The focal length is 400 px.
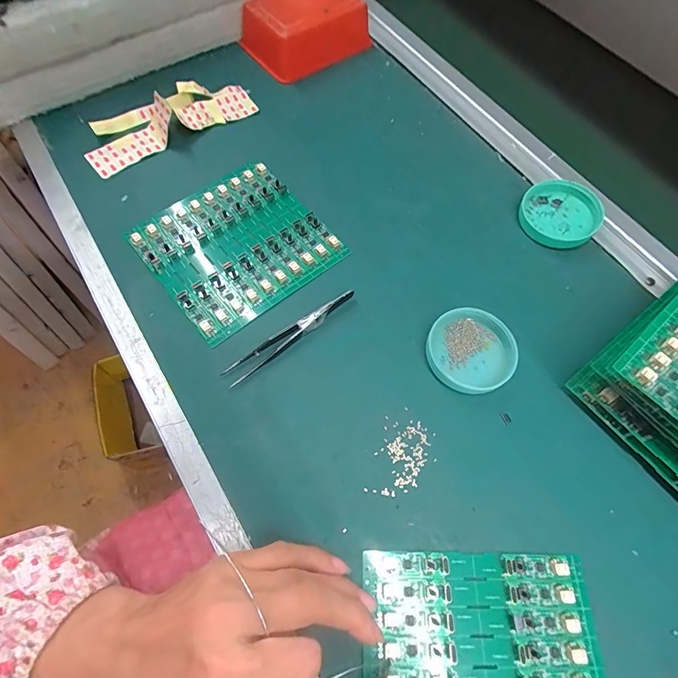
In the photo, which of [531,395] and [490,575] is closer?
[490,575]

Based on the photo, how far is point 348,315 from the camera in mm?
314

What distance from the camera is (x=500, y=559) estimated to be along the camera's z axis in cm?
24.6

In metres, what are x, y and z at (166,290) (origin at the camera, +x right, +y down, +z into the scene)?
(-0.136, -0.039, 0.314)

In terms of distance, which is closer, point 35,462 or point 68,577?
point 68,577

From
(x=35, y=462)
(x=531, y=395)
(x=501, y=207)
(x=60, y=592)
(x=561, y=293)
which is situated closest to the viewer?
(x=60, y=592)

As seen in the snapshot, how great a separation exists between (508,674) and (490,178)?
38.6 cm

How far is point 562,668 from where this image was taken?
223mm

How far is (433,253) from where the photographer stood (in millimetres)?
346

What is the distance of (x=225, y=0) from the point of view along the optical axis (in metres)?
0.443

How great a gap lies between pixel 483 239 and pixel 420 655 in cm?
31.0

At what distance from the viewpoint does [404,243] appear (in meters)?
0.348

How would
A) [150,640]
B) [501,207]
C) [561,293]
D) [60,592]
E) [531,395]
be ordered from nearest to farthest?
[150,640] < [60,592] < [531,395] < [561,293] < [501,207]

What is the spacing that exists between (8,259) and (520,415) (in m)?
0.991

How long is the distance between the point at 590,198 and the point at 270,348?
0.312 m

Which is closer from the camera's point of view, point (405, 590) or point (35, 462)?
point (405, 590)

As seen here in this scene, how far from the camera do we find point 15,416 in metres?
1.010

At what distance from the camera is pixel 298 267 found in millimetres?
329

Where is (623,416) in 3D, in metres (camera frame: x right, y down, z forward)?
(0.191, 0.052, 0.267)

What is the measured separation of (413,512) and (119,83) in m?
0.518

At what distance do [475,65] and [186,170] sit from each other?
54.6 centimetres

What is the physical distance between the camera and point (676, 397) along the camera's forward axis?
230mm

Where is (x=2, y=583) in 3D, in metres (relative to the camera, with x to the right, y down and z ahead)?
(-0.189, 0.137, 0.223)
